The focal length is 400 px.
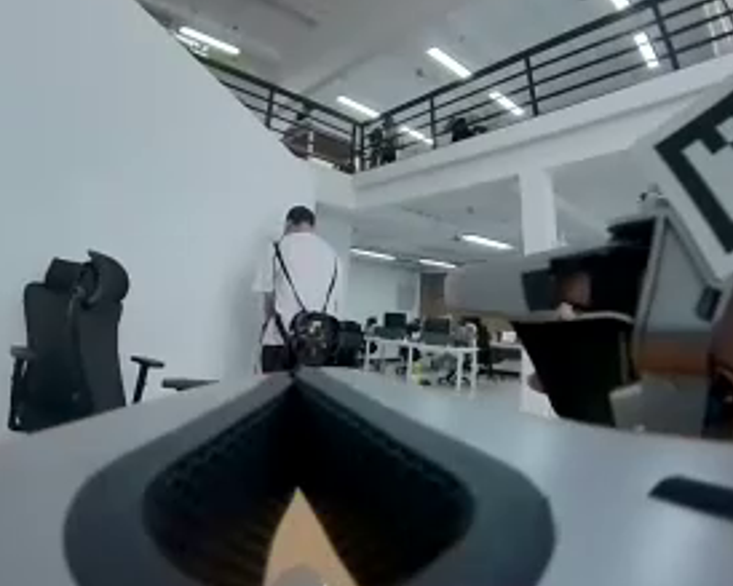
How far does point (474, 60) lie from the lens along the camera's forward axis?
22.288 ft

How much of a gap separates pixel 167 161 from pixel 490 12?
5.951 metres

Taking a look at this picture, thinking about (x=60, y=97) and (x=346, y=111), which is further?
(x=346, y=111)

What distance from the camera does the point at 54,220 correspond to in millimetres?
1741

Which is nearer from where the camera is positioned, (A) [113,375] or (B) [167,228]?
(A) [113,375]

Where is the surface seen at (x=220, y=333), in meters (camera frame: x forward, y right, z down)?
(2.535, -0.916, 0.285)

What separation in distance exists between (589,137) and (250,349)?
3.350m

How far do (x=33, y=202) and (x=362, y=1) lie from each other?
600.6 centimetres

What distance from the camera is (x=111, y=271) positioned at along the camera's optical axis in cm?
113.7

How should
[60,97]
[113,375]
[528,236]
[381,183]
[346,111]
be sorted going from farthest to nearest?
[346,111] > [381,183] > [528,236] > [60,97] > [113,375]

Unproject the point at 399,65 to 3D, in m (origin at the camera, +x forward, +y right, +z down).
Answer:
(6.747, 0.753, -4.162)

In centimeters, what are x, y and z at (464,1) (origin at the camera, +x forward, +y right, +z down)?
(440.0, 145.4, -370.7)

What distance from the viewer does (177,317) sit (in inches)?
91.12

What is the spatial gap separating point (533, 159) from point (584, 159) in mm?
489

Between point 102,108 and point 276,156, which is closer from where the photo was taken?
point 102,108

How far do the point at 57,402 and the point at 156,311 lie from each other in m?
0.785

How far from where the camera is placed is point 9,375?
5.387 ft

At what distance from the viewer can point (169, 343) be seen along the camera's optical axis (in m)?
2.287

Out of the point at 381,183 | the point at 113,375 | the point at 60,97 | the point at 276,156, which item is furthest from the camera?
the point at 381,183

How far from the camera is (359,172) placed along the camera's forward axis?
5356 millimetres

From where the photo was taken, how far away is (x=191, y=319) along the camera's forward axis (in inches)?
93.63

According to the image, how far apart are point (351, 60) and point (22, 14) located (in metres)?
5.369

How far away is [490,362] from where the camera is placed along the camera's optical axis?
8933mm
